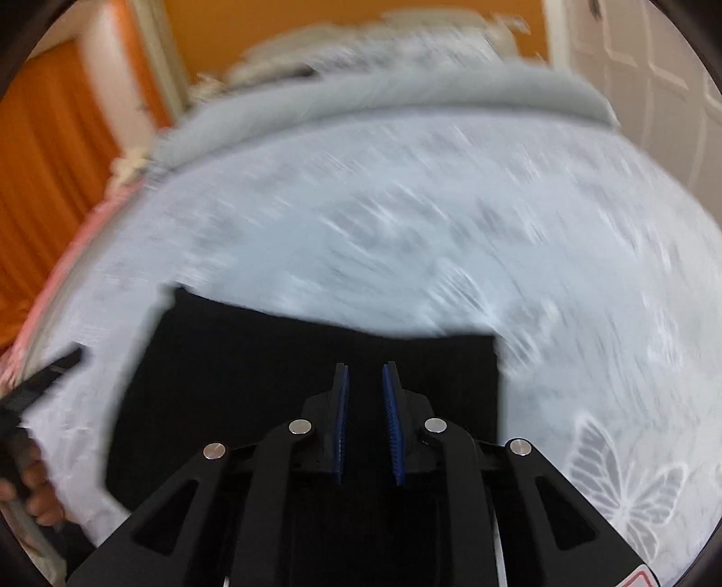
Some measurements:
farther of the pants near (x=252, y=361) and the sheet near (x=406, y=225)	the sheet
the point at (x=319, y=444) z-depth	7 cm
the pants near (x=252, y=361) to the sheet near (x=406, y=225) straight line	21 cm
